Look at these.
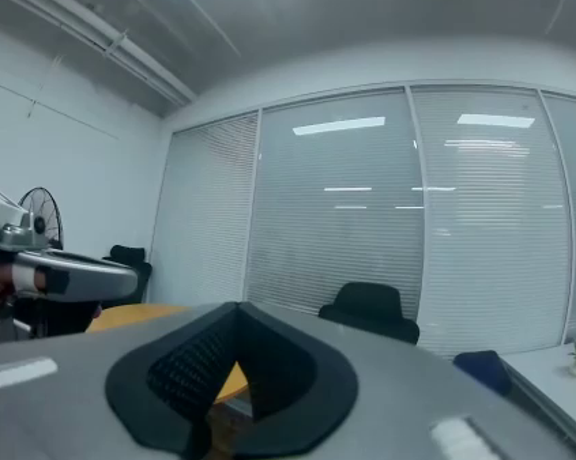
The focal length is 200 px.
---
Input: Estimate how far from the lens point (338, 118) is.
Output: 1.31m
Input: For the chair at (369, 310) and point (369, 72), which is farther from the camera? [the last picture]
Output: point (369, 72)
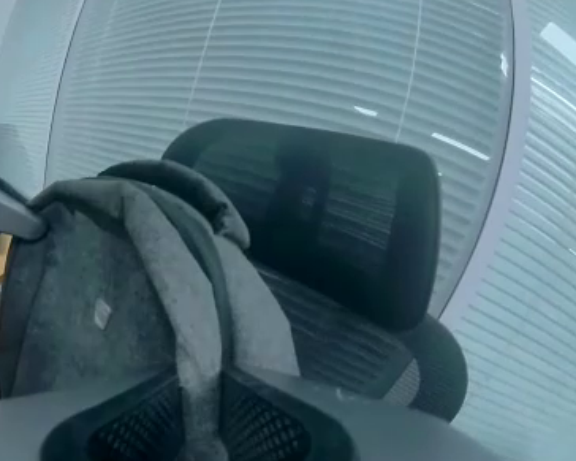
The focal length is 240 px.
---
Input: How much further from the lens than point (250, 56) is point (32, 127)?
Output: 0.13m
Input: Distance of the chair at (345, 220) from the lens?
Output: 0.24m
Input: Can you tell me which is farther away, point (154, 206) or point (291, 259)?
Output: point (291, 259)
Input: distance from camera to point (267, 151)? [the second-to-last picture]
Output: 1.45m
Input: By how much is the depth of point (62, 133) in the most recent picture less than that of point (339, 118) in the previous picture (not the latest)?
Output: 0.81m
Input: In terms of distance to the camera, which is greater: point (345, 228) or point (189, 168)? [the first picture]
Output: point (189, 168)
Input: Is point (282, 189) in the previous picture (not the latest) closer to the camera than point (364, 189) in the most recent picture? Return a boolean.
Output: false
